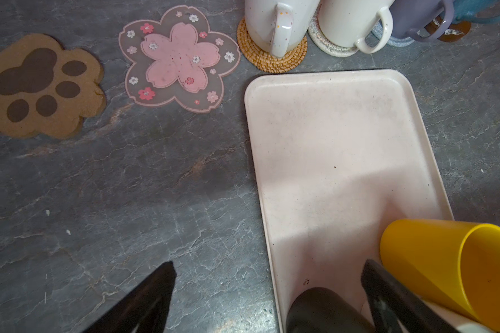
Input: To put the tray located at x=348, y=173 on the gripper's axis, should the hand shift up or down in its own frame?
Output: In the gripper frame, pointing straight at the tray located at x=348, y=173 requires the gripper to move down.
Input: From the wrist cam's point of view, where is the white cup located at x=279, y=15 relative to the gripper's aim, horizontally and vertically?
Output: 0.013 meters right and 0.125 meters up, roughly.
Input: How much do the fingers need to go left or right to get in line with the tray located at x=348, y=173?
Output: 0.115 meters right.
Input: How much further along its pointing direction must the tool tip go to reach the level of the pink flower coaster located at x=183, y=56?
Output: About 0.232 meters.
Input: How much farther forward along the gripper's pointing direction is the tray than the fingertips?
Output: The tray is 0.170 meters ahead.
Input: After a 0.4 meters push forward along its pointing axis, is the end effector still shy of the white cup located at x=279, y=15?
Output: No
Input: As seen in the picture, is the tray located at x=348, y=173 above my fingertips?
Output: Yes.
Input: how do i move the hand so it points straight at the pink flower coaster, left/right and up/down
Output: 0.112 meters left and 0.092 meters up should do it.
